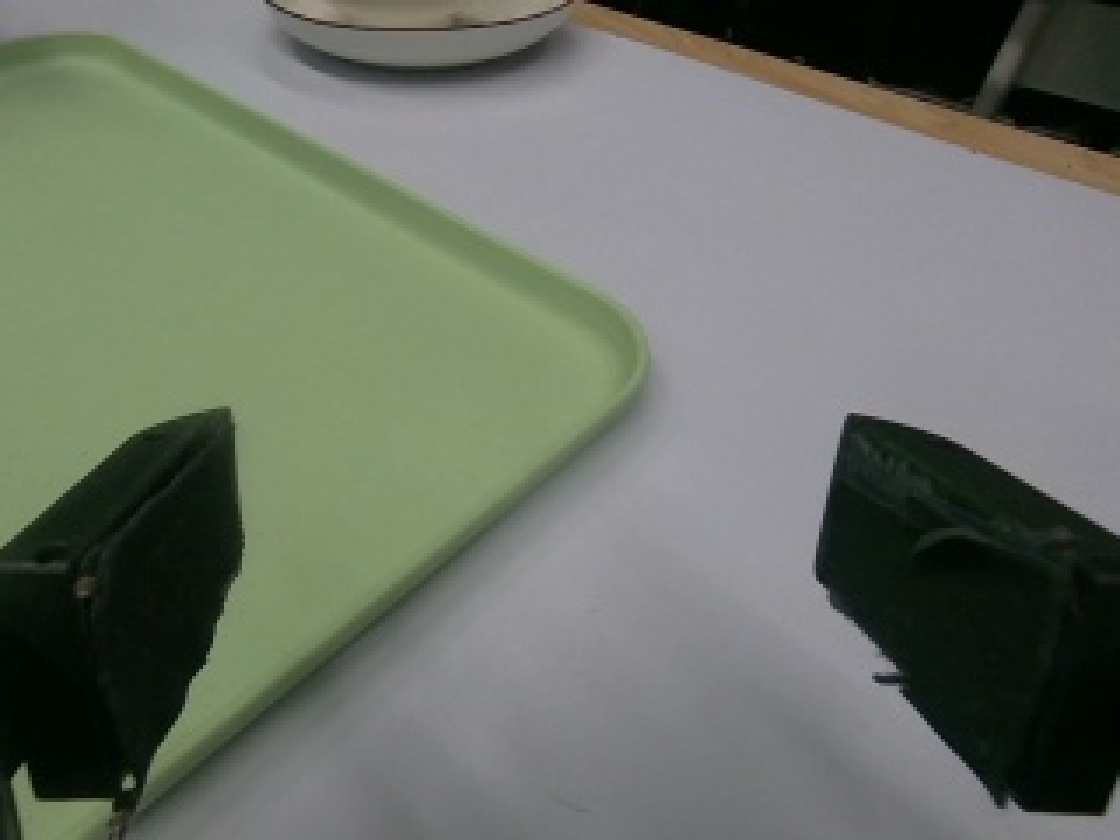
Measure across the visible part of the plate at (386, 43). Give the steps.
Real size ≈ 12.8 cm
Edge pixels: (292, 35), (544, 35)
Size in pixels = 544 − 292 = 252 px
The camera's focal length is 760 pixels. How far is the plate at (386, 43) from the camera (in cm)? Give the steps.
Depth = focal length × real size / size in pixels = 760 × 12.8 / 252 = 38.6 cm
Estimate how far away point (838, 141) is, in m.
0.347
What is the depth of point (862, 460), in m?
0.083
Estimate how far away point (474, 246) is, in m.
0.265
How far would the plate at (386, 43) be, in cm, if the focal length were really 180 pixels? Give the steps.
Depth = focal length × real size / size in pixels = 180 × 12.8 / 252 = 9.1 cm
